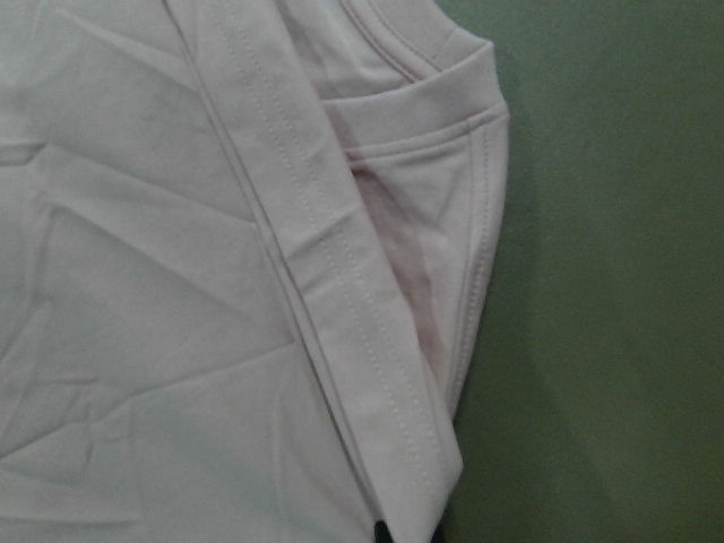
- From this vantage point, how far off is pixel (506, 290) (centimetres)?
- 16.8 centimetres.
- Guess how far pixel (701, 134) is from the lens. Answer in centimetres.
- 16.6 centimetres.
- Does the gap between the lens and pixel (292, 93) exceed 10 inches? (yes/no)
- No.
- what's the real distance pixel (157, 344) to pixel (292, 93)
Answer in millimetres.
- 93 millimetres.
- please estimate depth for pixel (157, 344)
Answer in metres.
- 0.172 metres.
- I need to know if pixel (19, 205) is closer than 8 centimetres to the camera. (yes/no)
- No.
